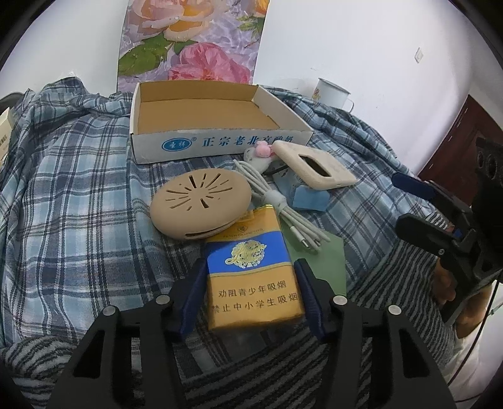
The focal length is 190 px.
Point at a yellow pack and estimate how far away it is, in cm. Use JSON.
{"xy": [252, 283], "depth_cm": 10.2}
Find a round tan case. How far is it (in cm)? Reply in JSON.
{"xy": [198, 203], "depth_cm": 13.0}
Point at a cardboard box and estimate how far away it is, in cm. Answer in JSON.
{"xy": [179, 120], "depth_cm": 24.7}
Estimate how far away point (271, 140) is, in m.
0.232
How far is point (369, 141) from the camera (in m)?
0.351
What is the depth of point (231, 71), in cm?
33.2
